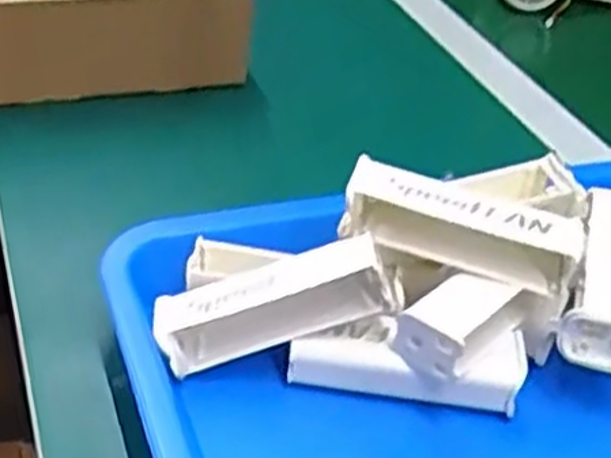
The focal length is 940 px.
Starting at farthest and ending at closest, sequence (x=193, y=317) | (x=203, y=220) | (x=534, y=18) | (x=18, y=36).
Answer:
(x=534, y=18) → (x=18, y=36) → (x=203, y=220) → (x=193, y=317)

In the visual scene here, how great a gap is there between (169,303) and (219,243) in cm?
4.8

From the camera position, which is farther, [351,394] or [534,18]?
[534,18]

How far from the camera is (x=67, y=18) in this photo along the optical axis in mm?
602

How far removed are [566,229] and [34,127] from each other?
381mm

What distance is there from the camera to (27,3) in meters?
0.578

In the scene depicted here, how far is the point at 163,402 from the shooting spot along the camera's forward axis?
0.420 metres

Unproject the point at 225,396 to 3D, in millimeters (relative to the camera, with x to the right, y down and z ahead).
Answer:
(-36, 75, 419)

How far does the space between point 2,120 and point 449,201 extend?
1.141 feet

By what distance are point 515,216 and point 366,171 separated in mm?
67

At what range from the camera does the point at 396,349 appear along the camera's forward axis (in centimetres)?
40.8

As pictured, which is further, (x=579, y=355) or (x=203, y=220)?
(x=203, y=220)

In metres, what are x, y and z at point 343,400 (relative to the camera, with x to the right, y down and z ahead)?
(0.017, 0.076, 0.417)

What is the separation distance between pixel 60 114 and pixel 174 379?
11.43 inches

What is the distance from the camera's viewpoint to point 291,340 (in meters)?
0.408

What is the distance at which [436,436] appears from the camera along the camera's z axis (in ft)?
1.371

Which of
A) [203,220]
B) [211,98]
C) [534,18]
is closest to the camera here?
[203,220]

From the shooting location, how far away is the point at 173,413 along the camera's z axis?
42.2 centimetres

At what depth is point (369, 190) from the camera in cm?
41.1

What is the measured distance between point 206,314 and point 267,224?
8.0cm

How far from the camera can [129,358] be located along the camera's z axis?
1.363ft

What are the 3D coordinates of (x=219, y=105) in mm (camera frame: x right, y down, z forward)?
(-61, -88, 666)
